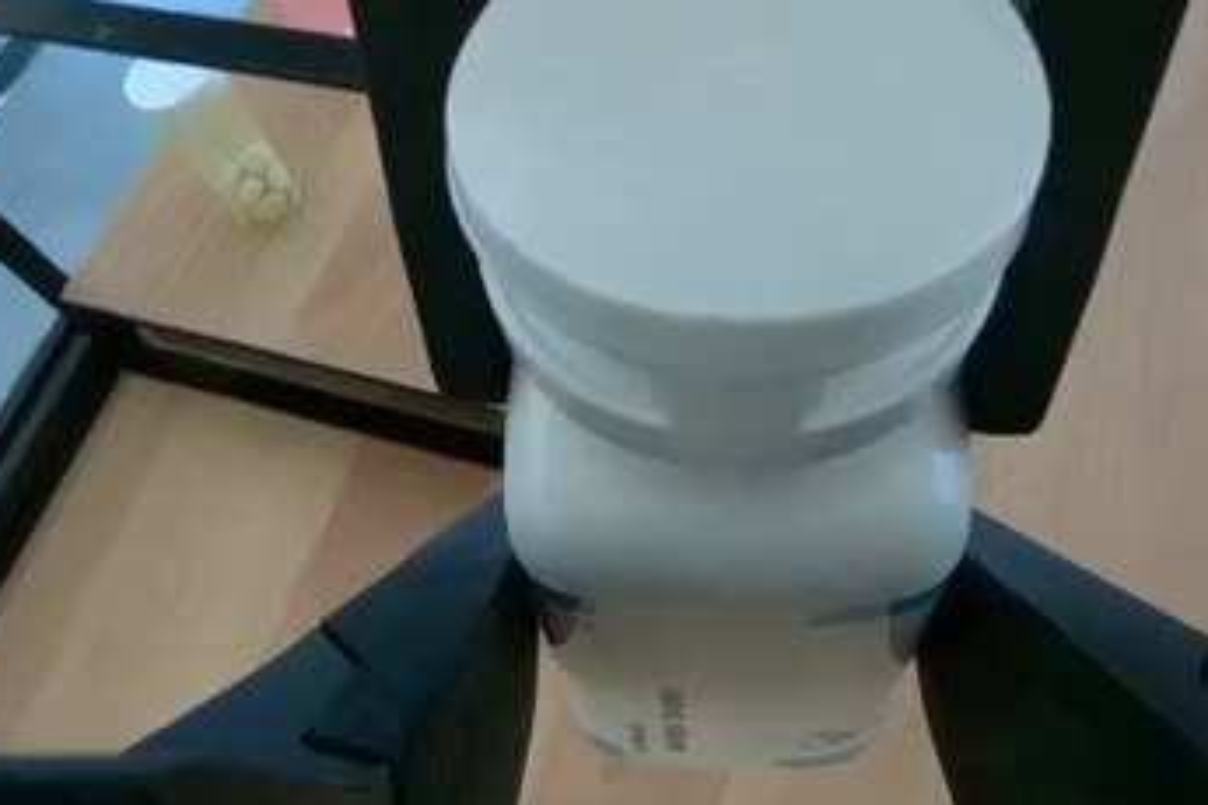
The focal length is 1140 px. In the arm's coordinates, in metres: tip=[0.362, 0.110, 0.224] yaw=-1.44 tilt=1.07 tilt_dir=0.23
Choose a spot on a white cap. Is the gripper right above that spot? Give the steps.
White cap: at (747, 106)
Going straight down, the gripper lands at: (735, 556)
Error right in the image: about 0.007 m
Error up in the image: about -0.002 m
Image right, in the arm's axes = (cos(yaw), sin(yaw)) = (cos(-1.44), sin(-1.44)) = (0.130, -0.991)
Image up, in the arm's axes = (-sin(yaw), cos(yaw)) = (0.991, 0.130)
Move = error right * image right + error up * image up = 0.007 * (0.130, -0.991) + (-0.002) * (0.991, 0.130) = (-0.001, -0.007) m
Goal = tip + move = (0.362, 0.110) + (-0.001, -0.007) = (0.361, 0.103) m
Length of the move = sqrt((-0.001)^2 + (-0.007)^2) = 0.007 m
Lined up (within 0.02 m)? 0.007 < 0.02, so yes
